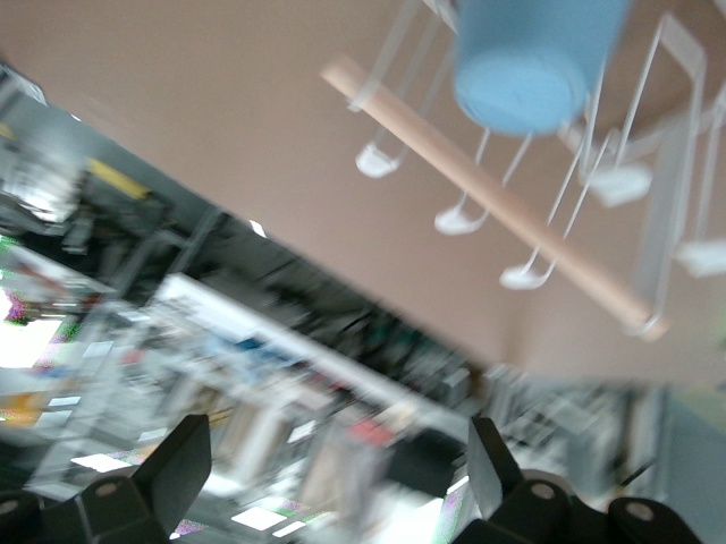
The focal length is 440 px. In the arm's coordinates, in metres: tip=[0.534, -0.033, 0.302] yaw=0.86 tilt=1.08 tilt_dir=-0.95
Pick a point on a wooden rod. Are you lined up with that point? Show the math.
Wooden rod: pixel (489, 194)
Spot straight below the gripper: (450, 183)
Error right in the picture ≈ 0.020 m
Error up in the picture ≈ 0.000 m
Picture right, in the arm's axes = (cos(yaw), sin(yaw)) = (cos(0.86), sin(0.86)) = (0.652, 0.758)
Picture up, in the arm's axes = (-sin(yaw), cos(yaw)) = (-0.758, 0.652)
Move = error right × picture right + error up × picture up = 0.020 × (0.652, 0.758) + 0.000 × (-0.758, 0.652) = (0.013, 0.015) m
Goal = tip + move = (0.534, -0.033) + (0.013, 0.015) = (0.547, -0.018) m
Distance to move = √(0.013² + 0.015²) = 0.01985 m
Lined up (within 0.02 m)? 0.01985 < 0.02, so yes
